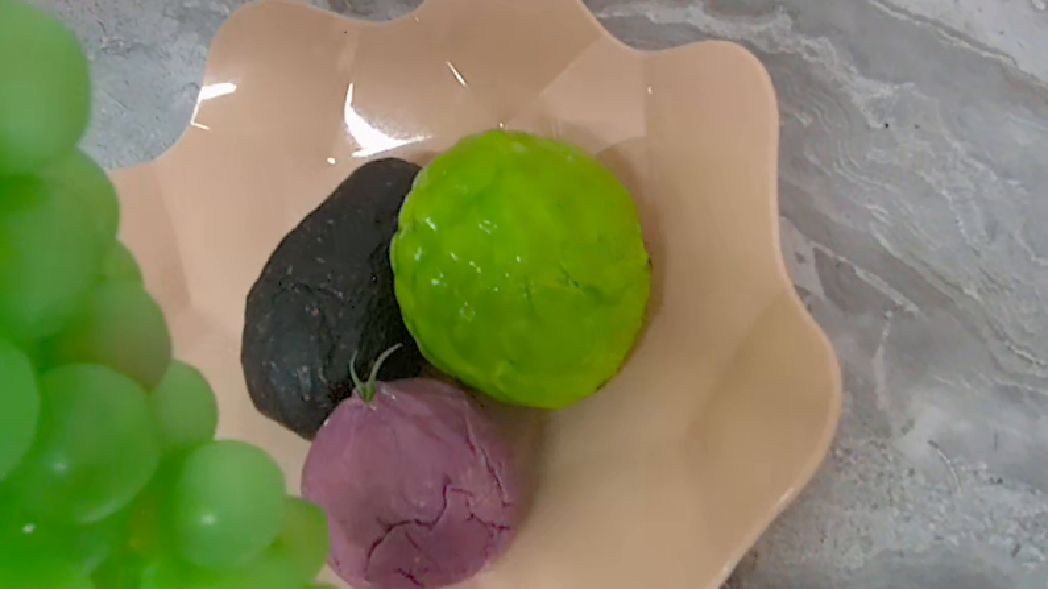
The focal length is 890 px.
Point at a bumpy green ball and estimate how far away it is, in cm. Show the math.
Pixel: (518, 266)
Edge pixels: (395, 235), (649, 303)
Apparent span = √((649 − 395)² + (303 − 235)²) = 263 px
Real span ≈ 7.4 cm
Distance = focal length × real span ÷ apparent span = 890 × 7.4 ÷ 263 = 25.0 cm
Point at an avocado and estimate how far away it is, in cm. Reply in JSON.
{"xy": [320, 299], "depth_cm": 26.9}
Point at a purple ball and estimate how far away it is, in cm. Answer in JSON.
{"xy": [413, 504], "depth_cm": 22.8}
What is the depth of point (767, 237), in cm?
24.4
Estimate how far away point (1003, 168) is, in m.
0.294
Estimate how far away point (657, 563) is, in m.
0.223
